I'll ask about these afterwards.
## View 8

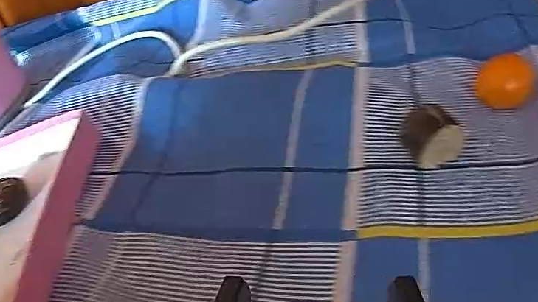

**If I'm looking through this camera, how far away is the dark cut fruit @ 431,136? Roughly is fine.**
Somewhere near 0.24 metres.

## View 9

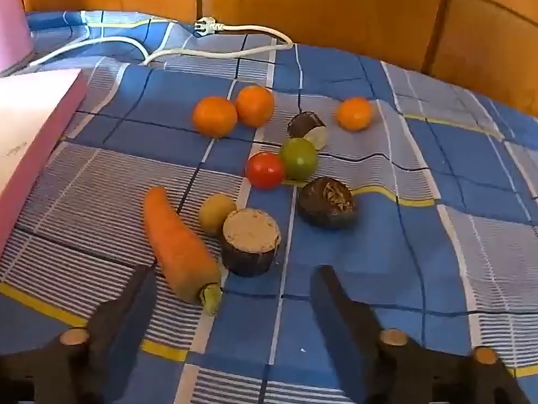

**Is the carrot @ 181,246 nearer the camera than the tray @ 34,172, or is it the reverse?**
Closer: the carrot

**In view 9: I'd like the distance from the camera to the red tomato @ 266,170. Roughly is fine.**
It's about 0.25 metres away.

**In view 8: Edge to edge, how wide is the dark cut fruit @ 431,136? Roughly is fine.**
0.03 metres, roughly.

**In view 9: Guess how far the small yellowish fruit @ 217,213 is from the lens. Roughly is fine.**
The depth is 0.21 metres.

